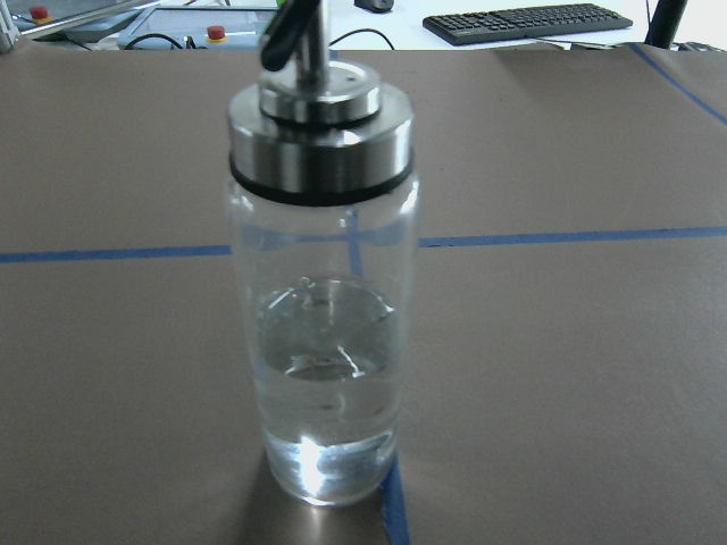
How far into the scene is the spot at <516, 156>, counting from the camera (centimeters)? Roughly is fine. 47 centimeters
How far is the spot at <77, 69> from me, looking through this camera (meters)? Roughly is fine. 0.58 meters
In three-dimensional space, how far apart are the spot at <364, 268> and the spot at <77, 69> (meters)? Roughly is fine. 0.58 meters
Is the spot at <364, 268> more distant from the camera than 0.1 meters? Yes
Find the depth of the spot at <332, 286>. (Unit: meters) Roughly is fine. 0.16 meters
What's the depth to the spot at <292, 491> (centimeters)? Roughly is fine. 23 centimeters
